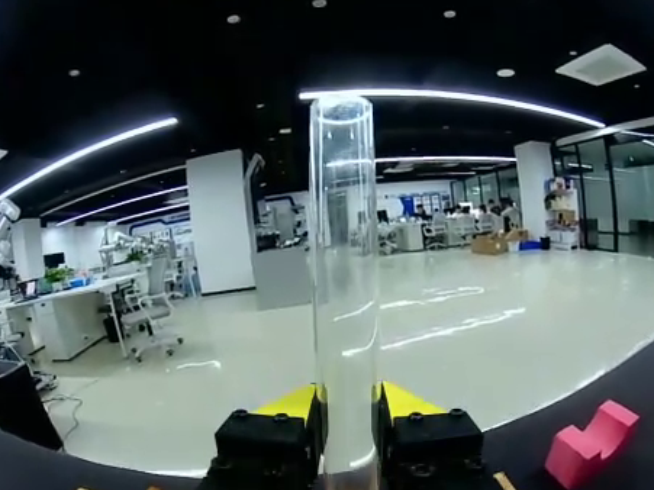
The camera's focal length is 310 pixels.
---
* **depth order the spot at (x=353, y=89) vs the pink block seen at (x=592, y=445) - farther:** the spot at (x=353, y=89)
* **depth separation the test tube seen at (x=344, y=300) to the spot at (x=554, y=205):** 4.57 m
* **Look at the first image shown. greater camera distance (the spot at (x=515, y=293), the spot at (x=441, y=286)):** the spot at (x=441, y=286)
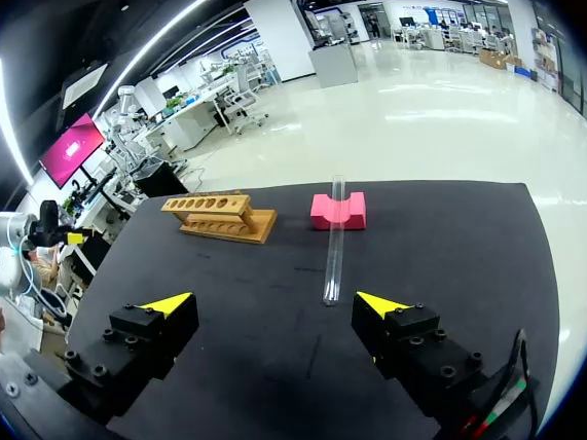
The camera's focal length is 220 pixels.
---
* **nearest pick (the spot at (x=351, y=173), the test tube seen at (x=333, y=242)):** the test tube seen at (x=333, y=242)
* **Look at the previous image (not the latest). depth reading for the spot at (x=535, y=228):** 5.03 m
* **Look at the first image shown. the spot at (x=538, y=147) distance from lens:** 4.92 m
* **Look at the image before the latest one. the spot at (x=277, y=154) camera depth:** 5.35 m
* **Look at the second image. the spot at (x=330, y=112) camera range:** 2.55 m
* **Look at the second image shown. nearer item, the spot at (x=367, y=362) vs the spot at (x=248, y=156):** the spot at (x=367, y=362)
